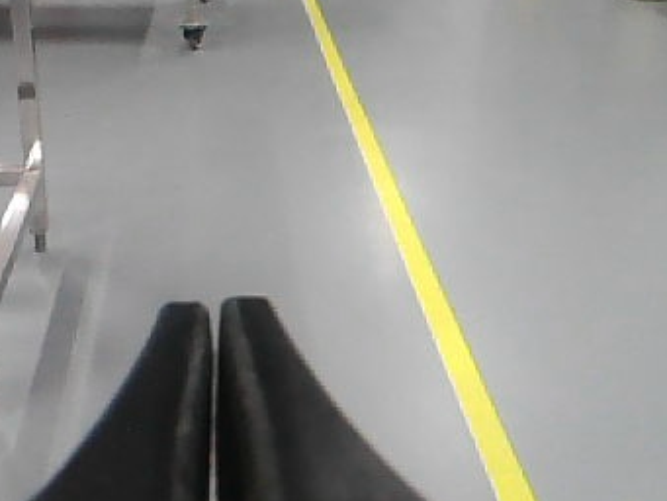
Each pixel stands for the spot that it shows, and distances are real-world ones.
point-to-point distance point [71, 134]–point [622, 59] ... 1.95 m
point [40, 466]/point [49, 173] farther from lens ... point [49, 173]
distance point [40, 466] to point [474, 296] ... 0.92 m
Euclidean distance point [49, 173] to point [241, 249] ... 0.63 m
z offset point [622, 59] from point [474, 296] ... 1.47 m
